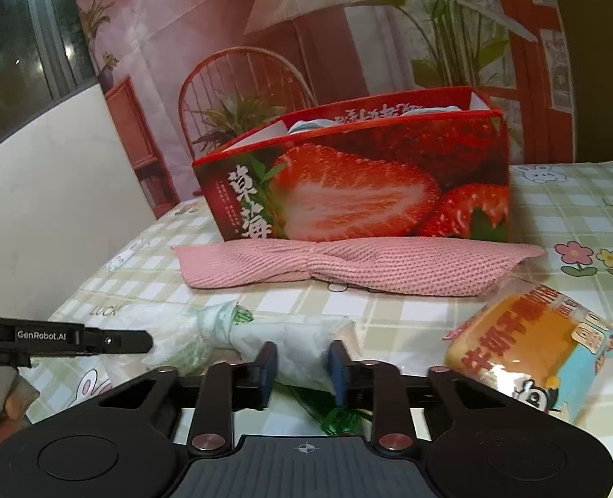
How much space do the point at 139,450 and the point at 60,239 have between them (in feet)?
4.293

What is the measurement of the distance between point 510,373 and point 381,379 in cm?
9.6

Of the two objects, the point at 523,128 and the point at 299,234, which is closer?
the point at 299,234

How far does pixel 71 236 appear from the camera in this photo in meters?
1.008

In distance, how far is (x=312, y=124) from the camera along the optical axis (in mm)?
407

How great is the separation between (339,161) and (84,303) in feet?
1.462

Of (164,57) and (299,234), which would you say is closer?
(299,234)

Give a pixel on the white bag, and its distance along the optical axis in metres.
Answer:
(292, 338), 0.139 metres

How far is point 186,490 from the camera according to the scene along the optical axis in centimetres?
4.0

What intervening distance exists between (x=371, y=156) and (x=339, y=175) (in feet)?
0.112

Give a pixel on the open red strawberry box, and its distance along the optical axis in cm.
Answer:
[361,188], 27.6 cm

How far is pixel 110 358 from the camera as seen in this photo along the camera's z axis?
0.178 m

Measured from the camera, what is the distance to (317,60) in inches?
22.89

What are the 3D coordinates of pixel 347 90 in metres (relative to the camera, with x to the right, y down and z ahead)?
(0.082, -0.327, 0.599)

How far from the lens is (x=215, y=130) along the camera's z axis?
789 millimetres

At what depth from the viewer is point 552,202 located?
30.9cm

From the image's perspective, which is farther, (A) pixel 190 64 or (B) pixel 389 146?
(A) pixel 190 64

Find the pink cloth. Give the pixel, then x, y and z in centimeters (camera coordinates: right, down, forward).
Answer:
(361, 261), at (4.7, 1.1, 27.6)

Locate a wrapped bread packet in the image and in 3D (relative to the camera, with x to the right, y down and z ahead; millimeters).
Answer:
(532, 351), at (118, 51, 131)

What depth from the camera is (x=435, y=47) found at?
0.471m

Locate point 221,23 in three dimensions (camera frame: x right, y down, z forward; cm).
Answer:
(-19.5, -53.5, 59.8)
